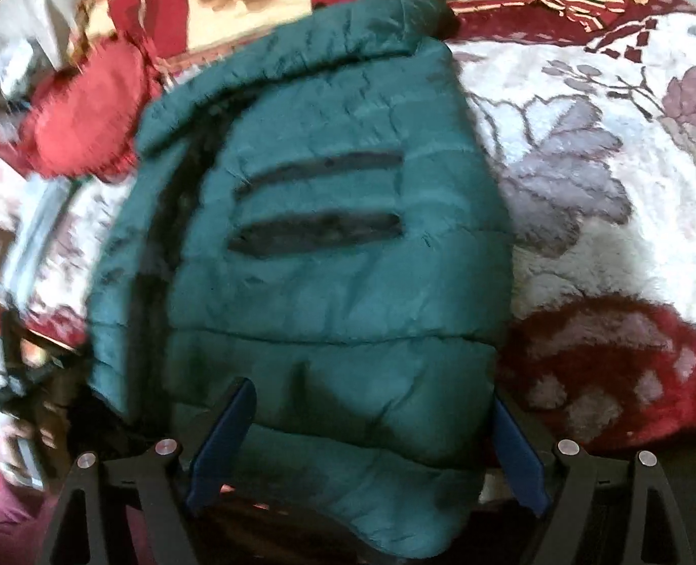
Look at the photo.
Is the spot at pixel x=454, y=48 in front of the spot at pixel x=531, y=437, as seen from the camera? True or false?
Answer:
False.
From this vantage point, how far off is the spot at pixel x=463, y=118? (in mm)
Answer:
146 mm.
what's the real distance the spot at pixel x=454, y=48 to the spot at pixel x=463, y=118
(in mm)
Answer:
189 mm.
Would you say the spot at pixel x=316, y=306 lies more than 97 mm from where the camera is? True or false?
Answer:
True.
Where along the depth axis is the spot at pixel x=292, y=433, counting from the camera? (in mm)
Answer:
125 mm.
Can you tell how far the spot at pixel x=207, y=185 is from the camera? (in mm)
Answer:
221 mm.
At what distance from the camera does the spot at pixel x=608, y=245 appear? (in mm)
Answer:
116 mm.
